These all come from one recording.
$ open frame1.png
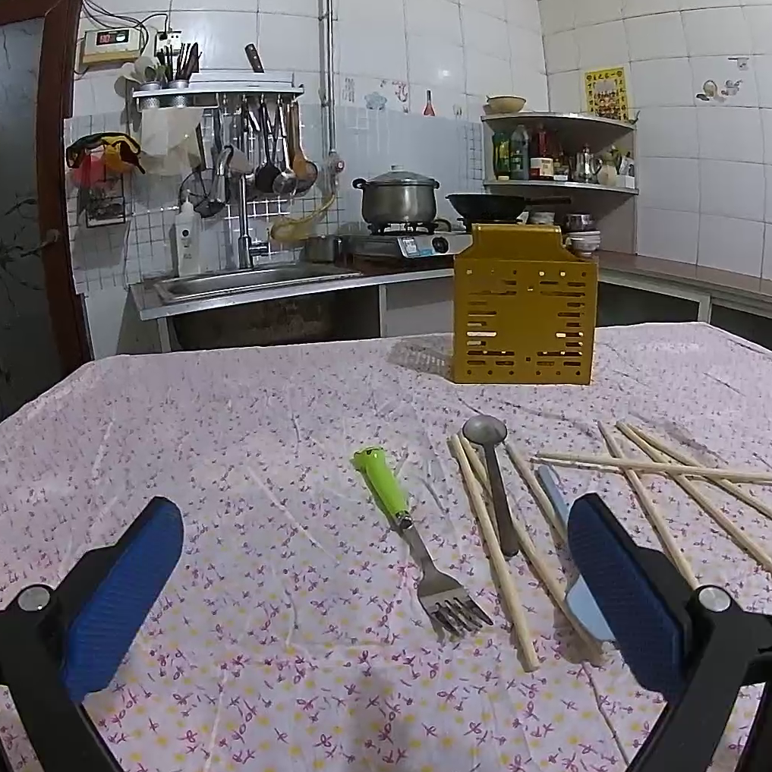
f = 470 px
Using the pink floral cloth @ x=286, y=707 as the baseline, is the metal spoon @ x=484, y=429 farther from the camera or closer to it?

farther

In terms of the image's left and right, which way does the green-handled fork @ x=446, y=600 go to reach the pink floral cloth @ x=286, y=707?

left

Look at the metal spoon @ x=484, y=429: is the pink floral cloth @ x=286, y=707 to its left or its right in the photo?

left

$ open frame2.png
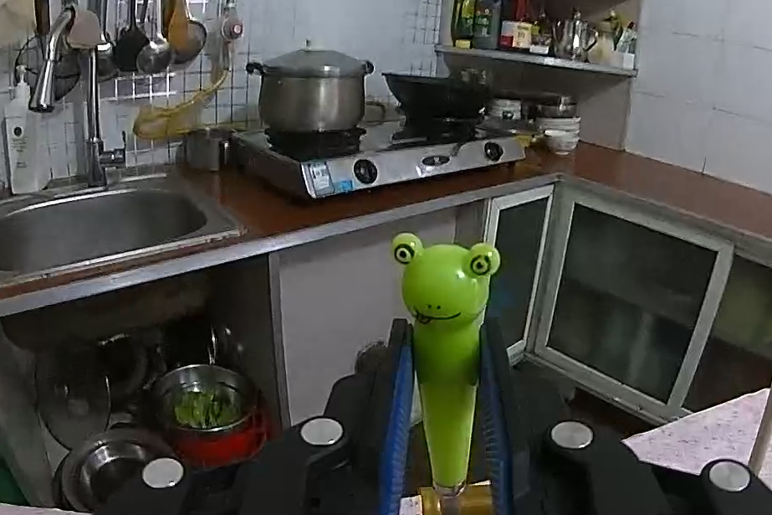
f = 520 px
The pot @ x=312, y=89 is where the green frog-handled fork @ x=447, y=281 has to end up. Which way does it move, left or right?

left

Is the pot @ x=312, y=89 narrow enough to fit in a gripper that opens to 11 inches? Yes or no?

yes

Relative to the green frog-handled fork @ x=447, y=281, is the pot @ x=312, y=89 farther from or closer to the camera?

farther

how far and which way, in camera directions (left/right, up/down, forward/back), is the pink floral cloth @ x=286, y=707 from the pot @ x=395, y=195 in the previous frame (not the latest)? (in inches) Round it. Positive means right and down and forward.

[-4, 27, -49]

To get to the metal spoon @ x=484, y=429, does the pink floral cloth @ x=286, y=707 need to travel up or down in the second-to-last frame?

up

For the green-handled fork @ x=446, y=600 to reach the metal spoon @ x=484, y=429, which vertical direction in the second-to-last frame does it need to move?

up

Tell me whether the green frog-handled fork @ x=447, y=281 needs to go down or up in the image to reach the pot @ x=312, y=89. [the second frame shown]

up

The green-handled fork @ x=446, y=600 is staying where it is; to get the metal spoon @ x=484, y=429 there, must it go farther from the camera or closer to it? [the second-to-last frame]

closer

